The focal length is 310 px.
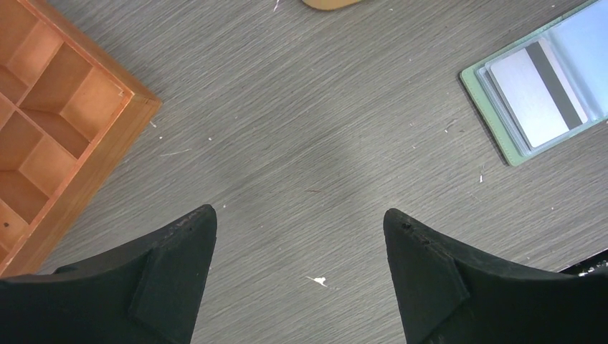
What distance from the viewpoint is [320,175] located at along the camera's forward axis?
0.318 meters

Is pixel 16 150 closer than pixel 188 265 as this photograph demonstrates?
No

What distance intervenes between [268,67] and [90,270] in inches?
11.09

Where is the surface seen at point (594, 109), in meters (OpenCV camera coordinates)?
(0.262, -0.059, 0.277)

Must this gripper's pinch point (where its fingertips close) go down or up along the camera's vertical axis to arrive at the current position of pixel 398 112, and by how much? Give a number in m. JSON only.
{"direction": "up", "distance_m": 0.079}

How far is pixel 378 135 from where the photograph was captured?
1.017 feet

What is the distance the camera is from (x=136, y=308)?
7.7 centimetres

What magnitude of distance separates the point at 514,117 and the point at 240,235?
0.291 meters

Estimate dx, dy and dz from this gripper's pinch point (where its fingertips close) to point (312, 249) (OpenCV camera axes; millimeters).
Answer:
(11, 61, 174)

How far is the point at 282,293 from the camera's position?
32.9 cm

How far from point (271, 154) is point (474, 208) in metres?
0.210

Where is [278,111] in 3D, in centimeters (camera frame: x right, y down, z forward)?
(-2.6, -6.5, 32.0)

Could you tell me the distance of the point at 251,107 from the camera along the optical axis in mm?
323

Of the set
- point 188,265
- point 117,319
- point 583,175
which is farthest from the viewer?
point 583,175

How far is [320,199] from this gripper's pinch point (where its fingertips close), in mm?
172

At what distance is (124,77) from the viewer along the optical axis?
30.9 centimetres

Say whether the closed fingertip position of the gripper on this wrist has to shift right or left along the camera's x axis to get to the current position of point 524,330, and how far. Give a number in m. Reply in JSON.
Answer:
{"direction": "right", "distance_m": 0.044}

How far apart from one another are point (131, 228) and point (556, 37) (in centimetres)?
46.7

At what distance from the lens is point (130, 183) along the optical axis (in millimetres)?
342

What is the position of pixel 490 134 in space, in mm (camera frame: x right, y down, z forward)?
(181, -39, 298)

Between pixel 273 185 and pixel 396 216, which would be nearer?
pixel 396 216

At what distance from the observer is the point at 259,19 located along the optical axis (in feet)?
1.040

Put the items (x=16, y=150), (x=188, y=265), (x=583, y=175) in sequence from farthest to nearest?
(x=16, y=150) > (x=583, y=175) > (x=188, y=265)

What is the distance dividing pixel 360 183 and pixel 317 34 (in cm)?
15.7

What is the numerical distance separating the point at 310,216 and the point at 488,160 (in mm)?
184

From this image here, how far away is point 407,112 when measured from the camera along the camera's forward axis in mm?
306
